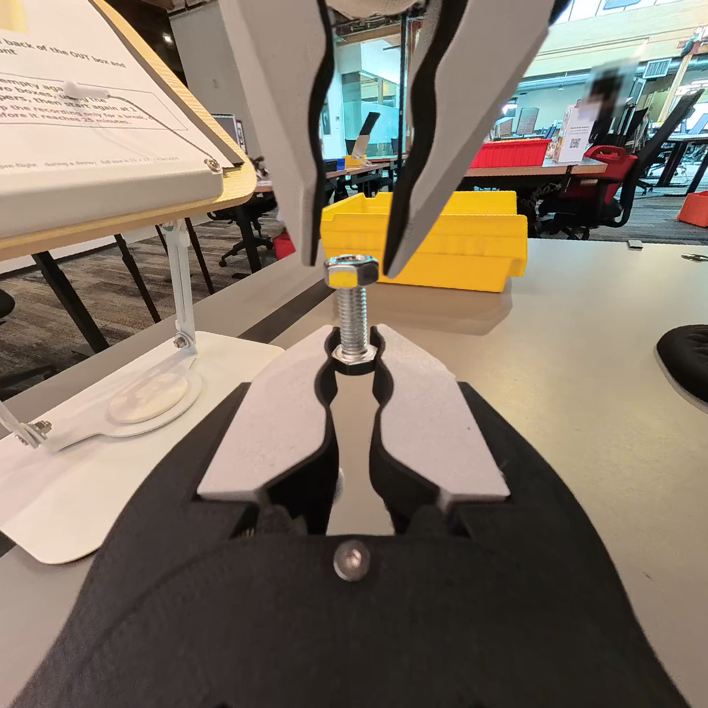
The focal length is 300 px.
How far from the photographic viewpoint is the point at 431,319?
36.7 centimetres

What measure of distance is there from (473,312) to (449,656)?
376mm

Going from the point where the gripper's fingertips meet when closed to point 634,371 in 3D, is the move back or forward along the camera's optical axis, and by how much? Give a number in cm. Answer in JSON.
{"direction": "forward", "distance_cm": 12.7}

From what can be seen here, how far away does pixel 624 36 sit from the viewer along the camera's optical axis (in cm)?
453.3

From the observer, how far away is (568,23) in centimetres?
477.8

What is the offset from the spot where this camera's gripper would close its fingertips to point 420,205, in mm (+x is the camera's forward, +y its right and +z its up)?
(-63, 18, 29)

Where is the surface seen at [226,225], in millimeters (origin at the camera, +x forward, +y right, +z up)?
(4633, -1981, 2004)

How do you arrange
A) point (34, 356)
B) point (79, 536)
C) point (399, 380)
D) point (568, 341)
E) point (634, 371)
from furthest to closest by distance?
point (34, 356), point (568, 341), point (634, 371), point (79, 536), point (399, 380)

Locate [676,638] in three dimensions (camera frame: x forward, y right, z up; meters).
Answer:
(0.128, 0.139, -0.123)

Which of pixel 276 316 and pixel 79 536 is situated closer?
pixel 79 536

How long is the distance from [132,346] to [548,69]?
7.43 metres

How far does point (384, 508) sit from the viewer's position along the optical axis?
0.596ft

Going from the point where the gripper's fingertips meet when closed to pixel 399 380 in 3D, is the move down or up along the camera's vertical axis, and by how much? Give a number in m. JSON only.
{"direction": "down", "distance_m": 0.019}

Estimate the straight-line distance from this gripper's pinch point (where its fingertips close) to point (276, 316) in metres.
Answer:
0.28

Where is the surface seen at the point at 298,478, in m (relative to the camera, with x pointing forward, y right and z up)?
(0.067, -0.012, -0.028)

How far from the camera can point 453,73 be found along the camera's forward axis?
0.216 feet

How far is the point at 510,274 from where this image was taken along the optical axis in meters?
0.39

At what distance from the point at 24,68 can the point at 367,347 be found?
28.2 centimetres

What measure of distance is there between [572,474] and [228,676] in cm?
22.3

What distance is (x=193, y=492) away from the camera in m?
0.06

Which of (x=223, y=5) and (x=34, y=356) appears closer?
(x=223, y=5)

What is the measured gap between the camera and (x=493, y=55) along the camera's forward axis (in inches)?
2.54

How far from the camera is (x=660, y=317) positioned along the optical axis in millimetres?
342

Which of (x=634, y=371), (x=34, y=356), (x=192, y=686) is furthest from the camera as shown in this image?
(x=34, y=356)

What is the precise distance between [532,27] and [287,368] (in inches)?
4.02

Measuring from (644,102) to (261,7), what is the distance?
7018 mm

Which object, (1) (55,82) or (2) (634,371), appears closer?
(1) (55,82)
